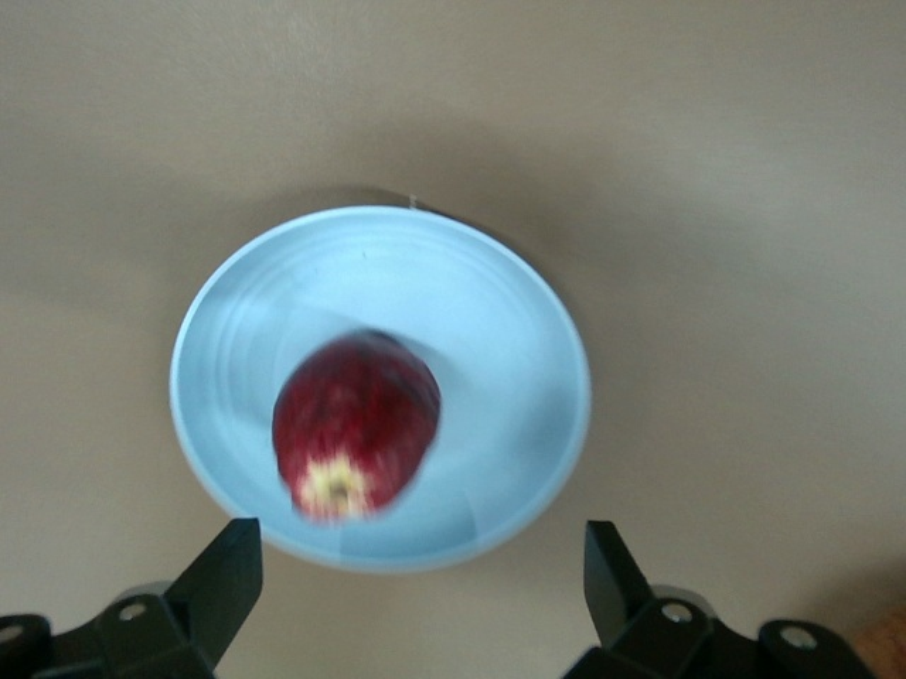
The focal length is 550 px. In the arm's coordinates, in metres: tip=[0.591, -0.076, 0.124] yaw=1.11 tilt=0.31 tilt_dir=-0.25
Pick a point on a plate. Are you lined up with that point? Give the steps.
Plate: pixel (496, 326)
Where the gripper would land: (420, 425)
Offset right in the image ≈ 0.038 m
Offset up in the image ≈ 0.024 m
Image right, in the arm's axes = (cos(yaw), sin(yaw)) = (cos(1.11), sin(1.11)) = (0.445, 0.896)
Image up, in the arm's axes = (-sin(yaw), cos(yaw)) = (-0.896, 0.445)
Move = offset right * image right + offset up * image up = 0.038 * (0.445, 0.896) + 0.024 * (-0.896, 0.445) = (-0.005, 0.045) m
Target = tip + move = (0.591, -0.076) + (-0.005, 0.045) = (0.586, -0.031) m
Distance to move = sqrt((-0.005)^2 + 0.045^2) = 0.045 m
Lined up (within 0.02 m)? 0.045 >= 0.02, so no
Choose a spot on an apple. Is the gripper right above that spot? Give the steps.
Apple: pixel (356, 426)
Where the gripper would land: (420, 425)
Offset right in the image ≈ -0.026 m
Offset up in the image ≈ 0.009 m
Image right, in the arm's axes = (cos(yaw), sin(yaw)) = (cos(1.11), sin(1.11)) = (0.445, 0.896)
Image up, in the arm's axes = (-sin(yaw), cos(yaw)) = (-0.896, 0.445)
Move = offset right * image right + offset up * image up = -0.026 * (0.445, 0.896) + 0.009 * (-0.896, 0.445) = (-0.020, -0.019) m
Target = tip + move = (0.591, -0.076) + (-0.020, -0.019) = (0.571, -0.095) m
Distance to move = sqrt((-0.020)^2 + (-0.019)^2) = 0.028 m
Lined up (within 0.02 m)? 0.028 >= 0.02, so no
